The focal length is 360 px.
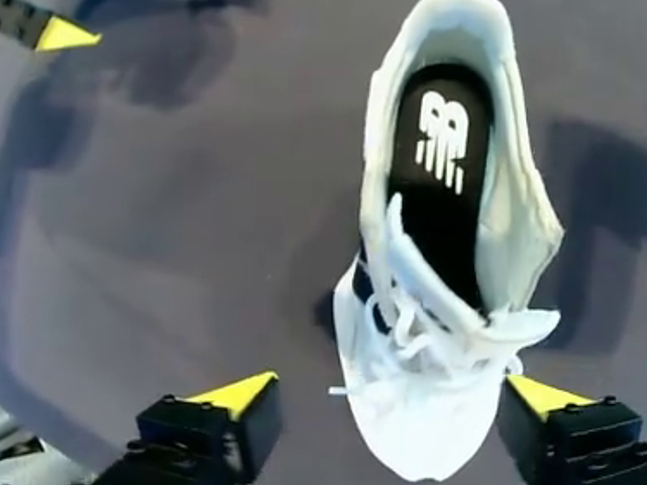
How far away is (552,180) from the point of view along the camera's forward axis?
22.3 cm

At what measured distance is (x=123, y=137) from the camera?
27.8cm

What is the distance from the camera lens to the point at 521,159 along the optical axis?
0.144 m

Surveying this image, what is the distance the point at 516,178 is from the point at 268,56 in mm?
206

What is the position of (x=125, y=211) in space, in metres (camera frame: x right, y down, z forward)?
(-0.173, -0.026, 0.280)

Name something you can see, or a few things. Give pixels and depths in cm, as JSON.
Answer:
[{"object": "black insole", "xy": [439, 157], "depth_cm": 19.9}]

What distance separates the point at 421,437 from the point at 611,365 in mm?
183

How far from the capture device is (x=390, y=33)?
9.38 inches

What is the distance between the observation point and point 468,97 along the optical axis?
191mm

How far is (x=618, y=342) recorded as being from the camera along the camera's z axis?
8.53 inches

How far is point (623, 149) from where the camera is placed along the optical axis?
8.28 inches

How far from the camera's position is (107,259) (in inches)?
11.23

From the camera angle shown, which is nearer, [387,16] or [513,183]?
[513,183]

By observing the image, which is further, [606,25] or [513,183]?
[606,25]

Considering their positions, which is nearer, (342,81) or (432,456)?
(432,456)

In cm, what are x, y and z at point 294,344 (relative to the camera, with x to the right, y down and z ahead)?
(-2.3, 7.4, 25.9)

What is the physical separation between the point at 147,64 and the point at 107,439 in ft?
1.217

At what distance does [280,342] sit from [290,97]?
179 mm
